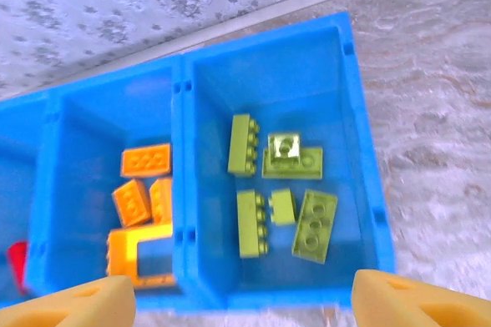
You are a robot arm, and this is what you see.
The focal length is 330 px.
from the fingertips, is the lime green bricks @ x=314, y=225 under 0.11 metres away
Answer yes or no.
No.
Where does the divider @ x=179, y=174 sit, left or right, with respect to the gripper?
Left.
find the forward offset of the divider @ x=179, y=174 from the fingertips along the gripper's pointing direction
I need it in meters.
0.178 metres.
